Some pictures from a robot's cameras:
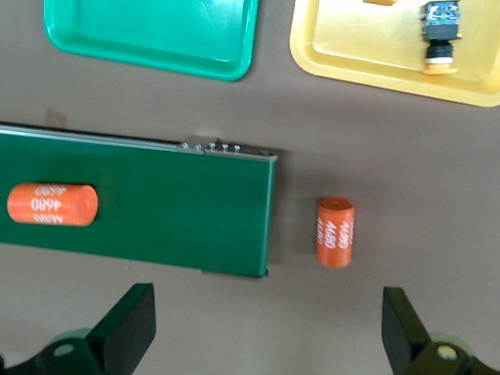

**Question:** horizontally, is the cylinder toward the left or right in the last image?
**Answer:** Left

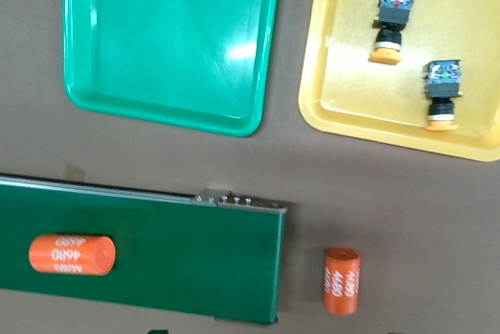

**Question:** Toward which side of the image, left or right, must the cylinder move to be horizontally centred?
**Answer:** Right

